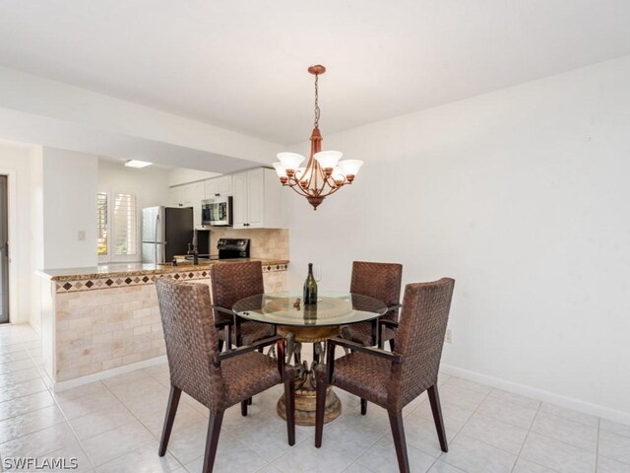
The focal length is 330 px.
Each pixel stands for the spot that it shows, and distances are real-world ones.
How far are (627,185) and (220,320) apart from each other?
2.99 metres

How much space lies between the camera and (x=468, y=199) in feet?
9.24

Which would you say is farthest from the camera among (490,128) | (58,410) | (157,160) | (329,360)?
(157,160)

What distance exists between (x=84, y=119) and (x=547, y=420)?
3943 mm

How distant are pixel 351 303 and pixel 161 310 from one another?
1.29 m

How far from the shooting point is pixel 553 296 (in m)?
2.44

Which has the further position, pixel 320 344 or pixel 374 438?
pixel 320 344

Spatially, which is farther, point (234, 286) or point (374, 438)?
point (234, 286)

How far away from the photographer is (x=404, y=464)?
5.22 feet

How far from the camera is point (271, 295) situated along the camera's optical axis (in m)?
2.75

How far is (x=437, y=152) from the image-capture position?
2.99 meters

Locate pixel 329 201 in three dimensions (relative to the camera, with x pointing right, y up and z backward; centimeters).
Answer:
(16, 40, -381)

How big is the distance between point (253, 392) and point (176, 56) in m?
2.07

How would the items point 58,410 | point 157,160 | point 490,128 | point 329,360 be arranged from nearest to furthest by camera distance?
point 329,360, point 58,410, point 490,128, point 157,160

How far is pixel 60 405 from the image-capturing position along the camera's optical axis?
7.75 feet

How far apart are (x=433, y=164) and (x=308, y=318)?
6.17 feet

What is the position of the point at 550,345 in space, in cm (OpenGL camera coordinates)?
(173, -80, -245)

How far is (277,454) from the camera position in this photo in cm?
184

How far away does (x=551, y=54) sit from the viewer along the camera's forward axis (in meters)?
2.14

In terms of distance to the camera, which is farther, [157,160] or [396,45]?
[157,160]

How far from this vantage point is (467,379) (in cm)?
283

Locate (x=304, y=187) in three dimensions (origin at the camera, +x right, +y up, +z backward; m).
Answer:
(-0.07, 0.34, -2.37)

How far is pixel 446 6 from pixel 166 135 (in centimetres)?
244
